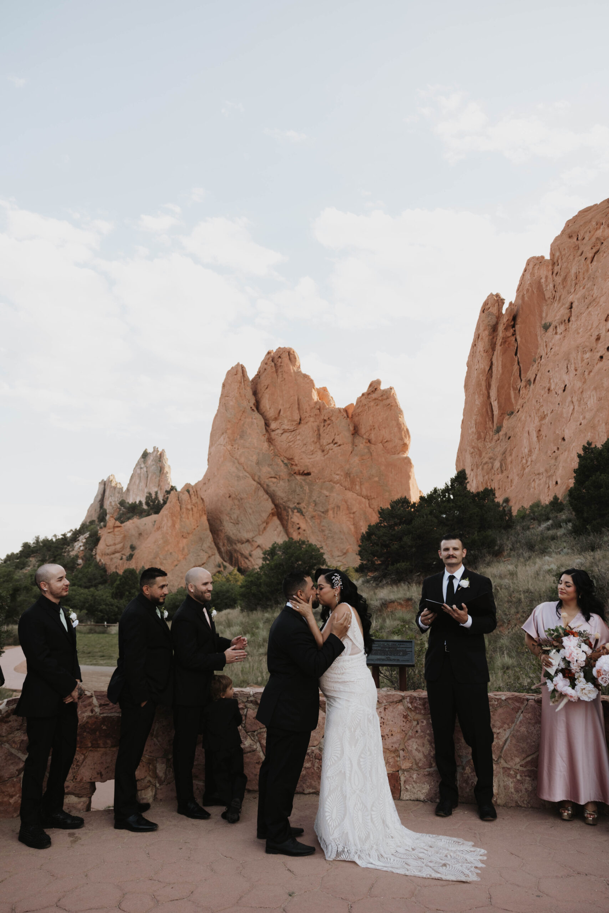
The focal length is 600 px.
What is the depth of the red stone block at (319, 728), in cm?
494.9
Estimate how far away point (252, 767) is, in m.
5.020
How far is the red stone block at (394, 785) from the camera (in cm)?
489.5
